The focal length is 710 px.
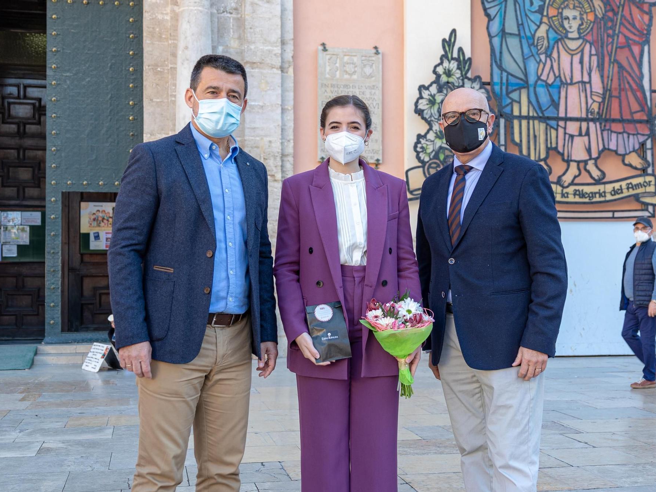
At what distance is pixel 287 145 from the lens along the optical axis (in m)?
9.74

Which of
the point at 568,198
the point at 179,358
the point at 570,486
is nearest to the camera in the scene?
the point at 179,358

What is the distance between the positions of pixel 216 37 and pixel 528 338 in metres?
7.62

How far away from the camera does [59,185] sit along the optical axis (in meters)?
9.78

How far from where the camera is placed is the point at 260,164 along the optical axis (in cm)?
341

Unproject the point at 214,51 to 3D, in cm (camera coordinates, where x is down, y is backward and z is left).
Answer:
(-260, -957, 151)

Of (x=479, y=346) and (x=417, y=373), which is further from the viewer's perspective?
(x=417, y=373)

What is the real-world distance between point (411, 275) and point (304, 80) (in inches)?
282

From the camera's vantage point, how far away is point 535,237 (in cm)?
305

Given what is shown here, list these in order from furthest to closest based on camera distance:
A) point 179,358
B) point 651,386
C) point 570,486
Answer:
point 651,386 > point 570,486 > point 179,358

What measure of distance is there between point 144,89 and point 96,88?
0.76 metres

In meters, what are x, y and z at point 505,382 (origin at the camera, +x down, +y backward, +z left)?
(0.59, -3.07, -0.77)

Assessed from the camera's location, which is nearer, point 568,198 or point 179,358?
point 179,358

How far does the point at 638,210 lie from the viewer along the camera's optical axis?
1080cm

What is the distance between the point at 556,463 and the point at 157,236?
3.24 meters

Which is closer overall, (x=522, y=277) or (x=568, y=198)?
(x=522, y=277)

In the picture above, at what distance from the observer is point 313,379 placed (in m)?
3.05

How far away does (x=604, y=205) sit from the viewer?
10.7m

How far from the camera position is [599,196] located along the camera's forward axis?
421 inches

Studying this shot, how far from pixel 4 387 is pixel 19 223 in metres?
4.83

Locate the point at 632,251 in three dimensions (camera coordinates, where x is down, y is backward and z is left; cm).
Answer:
(6, -850, -366)

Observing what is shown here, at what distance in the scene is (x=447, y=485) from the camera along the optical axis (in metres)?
4.24

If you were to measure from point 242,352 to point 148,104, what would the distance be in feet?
23.7
